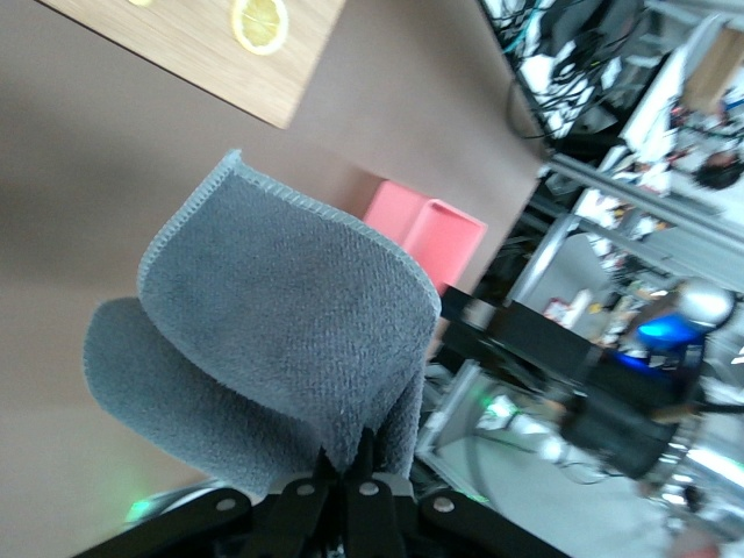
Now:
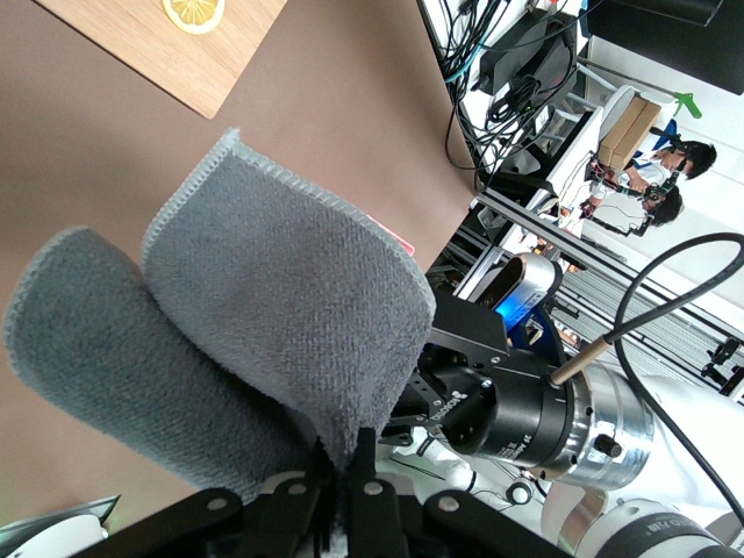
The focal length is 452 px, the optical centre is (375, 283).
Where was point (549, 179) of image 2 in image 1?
[622, 135]
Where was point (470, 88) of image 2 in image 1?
[529, 54]
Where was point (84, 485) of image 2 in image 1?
hidden
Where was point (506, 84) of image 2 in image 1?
[568, 42]
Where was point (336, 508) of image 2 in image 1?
on the gripper
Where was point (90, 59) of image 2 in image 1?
[180, 94]
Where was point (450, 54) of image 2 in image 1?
[506, 23]
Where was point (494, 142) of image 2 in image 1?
[559, 105]
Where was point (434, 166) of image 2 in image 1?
[498, 140]
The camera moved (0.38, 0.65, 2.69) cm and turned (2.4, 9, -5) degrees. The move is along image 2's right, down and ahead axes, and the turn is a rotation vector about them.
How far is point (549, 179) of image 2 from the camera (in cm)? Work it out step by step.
In image 1: (622, 135)
Lens distortion: small
Corrected for the turn = (622, 135) rotated by (-2.4, -9, 5) degrees = (544, 182)
Disparity in x = 544 - 549 = -5 px, too small to triangulate
Depth by eye ≈ 182.0 cm
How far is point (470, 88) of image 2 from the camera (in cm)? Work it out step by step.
In image 1: (529, 54)
Lens distortion: small
Corrected for the turn = (529, 54) rotated by (-2.4, -9, 5) degrees = (468, 97)
Disparity in y = 97 - 88 = 9 px, too small to triangulate
Depth by eye ≈ 89.0 cm
